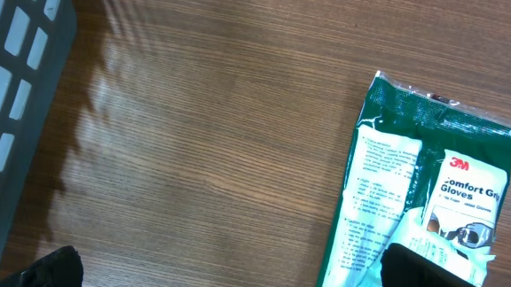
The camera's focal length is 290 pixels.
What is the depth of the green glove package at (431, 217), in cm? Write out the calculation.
True span ≈ 12.9 cm
Endpoints: (341, 194), (495, 233)
Span in pixels = √((495 − 341)² + (233 − 194)²) = 159 px
Distance = focal length × true span / span in pixels = 290 × 12.9 / 159 = 23.5 cm
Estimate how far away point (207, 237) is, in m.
0.236
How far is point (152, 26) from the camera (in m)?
0.249
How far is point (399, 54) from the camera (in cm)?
25.3
